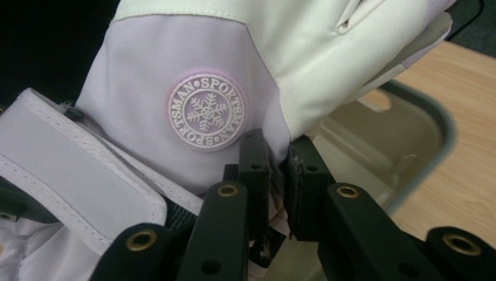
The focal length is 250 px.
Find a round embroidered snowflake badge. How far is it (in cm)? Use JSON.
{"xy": [207, 115], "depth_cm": 9.4}
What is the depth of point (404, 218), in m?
0.228
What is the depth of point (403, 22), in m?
0.082
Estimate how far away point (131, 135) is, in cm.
9.8
